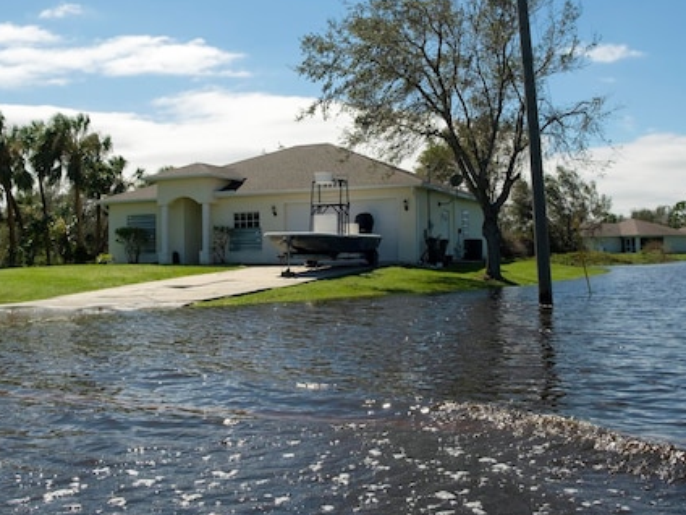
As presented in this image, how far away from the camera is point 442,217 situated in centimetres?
3148

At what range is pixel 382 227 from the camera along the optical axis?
2819 cm

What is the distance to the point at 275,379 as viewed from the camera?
7.60 metres

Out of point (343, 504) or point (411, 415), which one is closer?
point (343, 504)

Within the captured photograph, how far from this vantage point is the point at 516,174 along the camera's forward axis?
27471 mm

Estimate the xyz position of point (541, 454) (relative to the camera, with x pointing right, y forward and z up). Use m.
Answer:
(1.27, 4.86, -1.26)

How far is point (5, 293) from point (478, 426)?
16.7 metres

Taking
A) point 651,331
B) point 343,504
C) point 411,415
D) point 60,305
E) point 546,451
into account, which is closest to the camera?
point 343,504

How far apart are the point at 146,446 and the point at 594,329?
851cm

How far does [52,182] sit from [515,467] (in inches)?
1523

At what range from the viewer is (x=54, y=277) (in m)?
21.5

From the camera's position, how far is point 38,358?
30.0ft

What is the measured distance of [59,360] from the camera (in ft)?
29.6

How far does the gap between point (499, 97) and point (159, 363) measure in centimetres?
1969

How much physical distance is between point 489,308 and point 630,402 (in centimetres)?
925

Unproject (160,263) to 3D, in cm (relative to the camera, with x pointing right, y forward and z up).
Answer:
(-756, 3058, -23)

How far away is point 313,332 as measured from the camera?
11.4 metres

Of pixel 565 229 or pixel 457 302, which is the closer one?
pixel 457 302

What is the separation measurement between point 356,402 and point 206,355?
3.30 m

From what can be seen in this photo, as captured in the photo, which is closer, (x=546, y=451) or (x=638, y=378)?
(x=546, y=451)

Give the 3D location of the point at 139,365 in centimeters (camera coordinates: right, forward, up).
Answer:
(-235, 856, -124)

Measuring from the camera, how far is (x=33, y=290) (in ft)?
63.3

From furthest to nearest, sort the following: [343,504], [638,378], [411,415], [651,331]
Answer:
[651,331]
[638,378]
[411,415]
[343,504]
